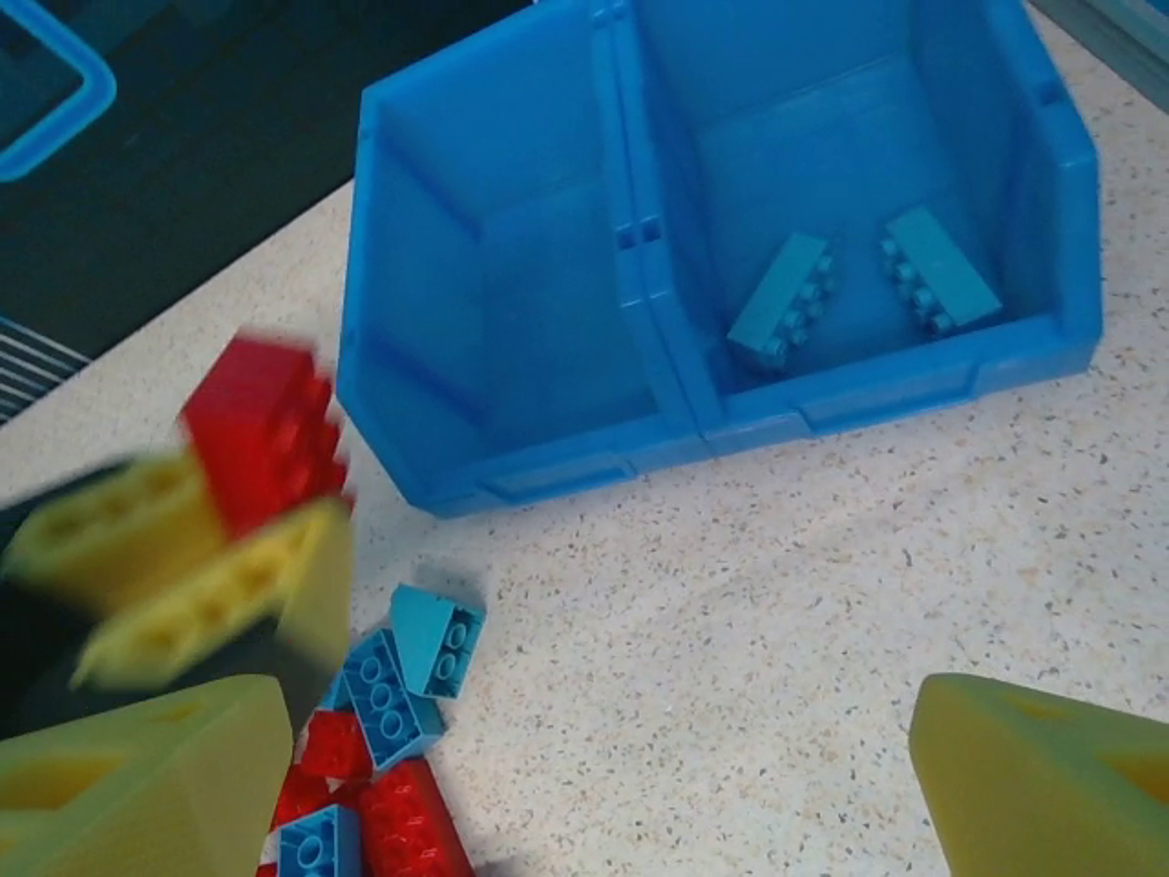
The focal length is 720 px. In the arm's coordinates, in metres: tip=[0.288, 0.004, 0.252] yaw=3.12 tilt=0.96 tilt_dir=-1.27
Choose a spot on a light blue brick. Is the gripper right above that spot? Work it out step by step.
Light blue brick: at (322, 841)
Going straight down, the gripper lands at: (833, 752)
Offset right in the image ≈ -0.225 m
Offset up in the image ≈ -0.037 m
Image right, in the arm's axes = (cos(yaw), sin(yaw)) = (cos(3.12), sin(3.12)) = (-1.000, 0.022)
Image up, in the arm's axes = (-sin(yaw), cos(yaw)) = (-0.022, -1.000)
Move = offset right × image right + offset up × image up = -0.225 × (-1.000, 0.022) + (-0.037) × (-0.022, -1.000) = (0.226, 0.032) m
New position = tip + move = (0.288, 0.004) + (0.226, 0.032) = (0.514, 0.036) m
Length of the move = √(0.226² + 0.032²) = 0.228 m
Lined up (within 0.02 m)? 0.228 ≥ 0.02, so no
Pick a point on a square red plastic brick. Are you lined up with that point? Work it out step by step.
Square red plastic brick: at (258, 421)
Going straight down, the gripper lands at: (833, 752)
Offset right in the image ≈ -0.083 m
Offset up in the image ≈ 0.062 m
Image right, in the arm's axes = (cos(yaw), sin(yaw)) = (cos(3.12), sin(3.12)) = (-1.000, 0.022)
Image up, in the arm's axes = (-sin(yaw), cos(yaw)) = (-0.022, -1.000)
Move = offset right × image right + offset up × image up = -0.083 × (-1.000, 0.022) + 0.062 × (-0.022, -1.000) = (0.082, -0.064) m
New position = tip + move = (0.288, 0.004) + (0.082, -0.064) = (0.370, -0.060) m
Length of the move = √(0.082² + (-0.064)²) = 0.104 m
Lined up (within 0.02 m)? 0.104 ≥ 0.02, so no
